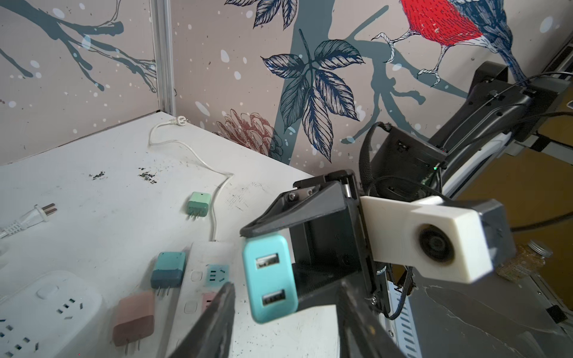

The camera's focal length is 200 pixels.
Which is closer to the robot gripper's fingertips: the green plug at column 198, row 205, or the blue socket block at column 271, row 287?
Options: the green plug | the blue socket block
the blue socket block
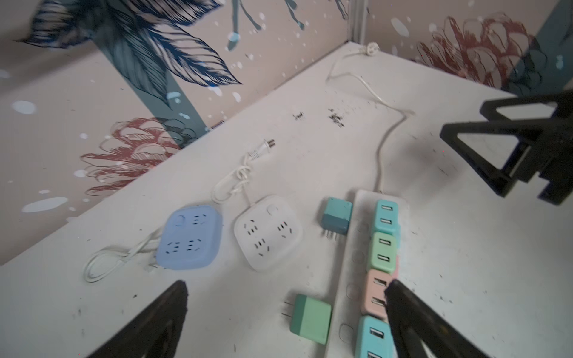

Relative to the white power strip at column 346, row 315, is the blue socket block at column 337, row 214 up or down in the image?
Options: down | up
up
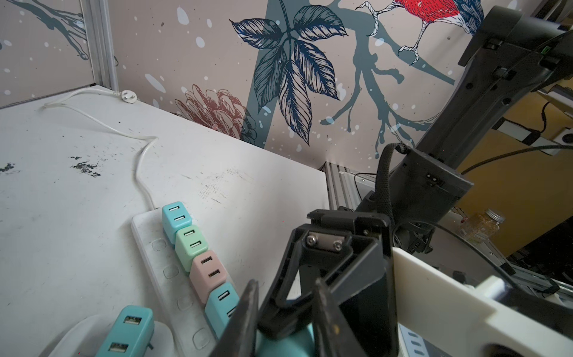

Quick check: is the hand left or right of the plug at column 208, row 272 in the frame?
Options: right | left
right
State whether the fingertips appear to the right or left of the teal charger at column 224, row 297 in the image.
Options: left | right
right
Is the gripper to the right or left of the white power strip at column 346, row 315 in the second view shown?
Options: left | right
left
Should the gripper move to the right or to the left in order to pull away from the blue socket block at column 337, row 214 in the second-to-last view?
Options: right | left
left
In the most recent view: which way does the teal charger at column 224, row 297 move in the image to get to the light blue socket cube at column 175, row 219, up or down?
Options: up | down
up
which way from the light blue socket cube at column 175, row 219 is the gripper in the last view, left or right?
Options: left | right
right
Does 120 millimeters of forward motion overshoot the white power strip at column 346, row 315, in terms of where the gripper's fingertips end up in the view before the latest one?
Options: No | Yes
Yes
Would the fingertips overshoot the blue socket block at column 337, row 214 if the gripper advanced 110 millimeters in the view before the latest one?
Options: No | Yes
No
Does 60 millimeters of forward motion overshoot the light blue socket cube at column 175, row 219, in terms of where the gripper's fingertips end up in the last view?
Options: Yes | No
No
